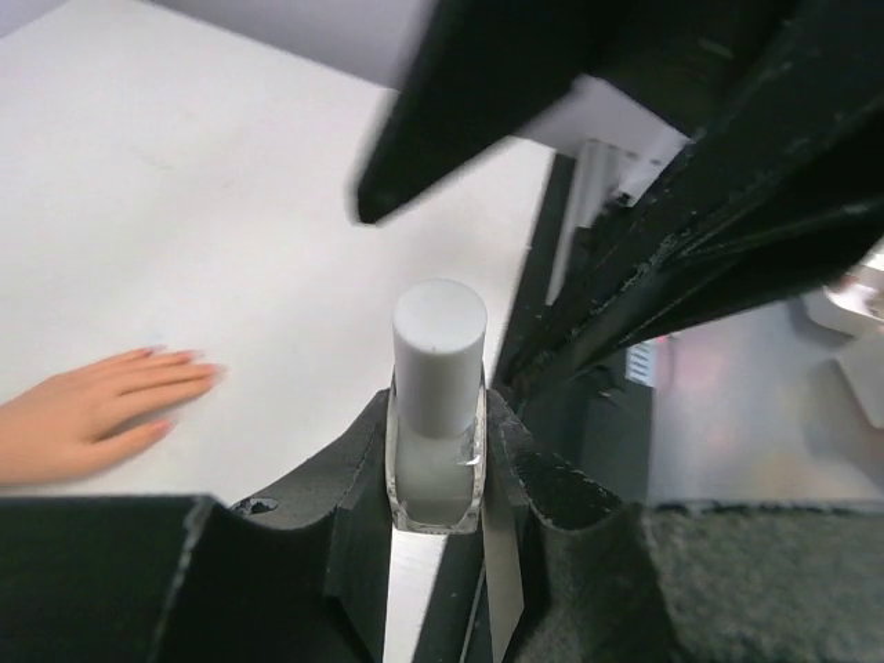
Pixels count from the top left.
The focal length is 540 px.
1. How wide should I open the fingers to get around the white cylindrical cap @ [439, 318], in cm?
1.5 cm
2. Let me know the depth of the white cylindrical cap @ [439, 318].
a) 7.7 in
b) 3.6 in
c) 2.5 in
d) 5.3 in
b
